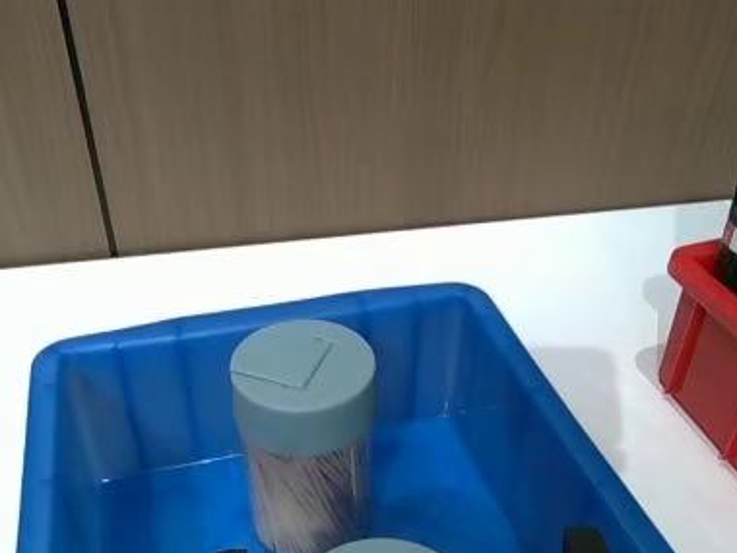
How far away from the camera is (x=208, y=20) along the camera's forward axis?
41.1 cm

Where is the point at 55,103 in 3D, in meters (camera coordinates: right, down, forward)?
(-0.168, -0.092, 0.414)

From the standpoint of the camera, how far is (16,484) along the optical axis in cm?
31.8

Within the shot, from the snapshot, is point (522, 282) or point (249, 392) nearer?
point (249, 392)

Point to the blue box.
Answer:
(258,323)

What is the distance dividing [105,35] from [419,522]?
29.2cm

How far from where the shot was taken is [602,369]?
394mm

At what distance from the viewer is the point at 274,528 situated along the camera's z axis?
0.879 feet

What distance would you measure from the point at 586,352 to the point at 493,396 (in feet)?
0.417

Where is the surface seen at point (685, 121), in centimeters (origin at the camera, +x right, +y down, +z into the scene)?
(21.5, -10.5, 51.9)

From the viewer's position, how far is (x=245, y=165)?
46.0 cm

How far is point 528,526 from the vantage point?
279 mm

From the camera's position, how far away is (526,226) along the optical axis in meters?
0.522

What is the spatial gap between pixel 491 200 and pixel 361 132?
106 mm

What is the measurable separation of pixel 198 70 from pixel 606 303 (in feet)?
0.873

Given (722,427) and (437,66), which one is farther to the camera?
(437,66)

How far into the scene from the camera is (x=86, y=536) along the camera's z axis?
9.96 inches

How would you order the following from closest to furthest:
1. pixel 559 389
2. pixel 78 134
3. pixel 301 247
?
pixel 559 389, pixel 78 134, pixel 301 247
